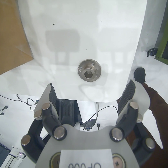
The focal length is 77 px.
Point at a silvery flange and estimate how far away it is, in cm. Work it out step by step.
Location: (89, 72)
Edge pixels: (77, 70), (101, 70)
Apparent span = 101 - 77 = 24 px
True span ≈ 5.6 cm
Distance from the camera = focal length · true span / apparent span = 77 · 5.6 / 24 = 18.0 cm
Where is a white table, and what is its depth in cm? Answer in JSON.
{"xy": [86, 23], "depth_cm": 13.7}
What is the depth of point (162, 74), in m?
0.77
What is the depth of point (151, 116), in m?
1.10
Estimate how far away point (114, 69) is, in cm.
17.8
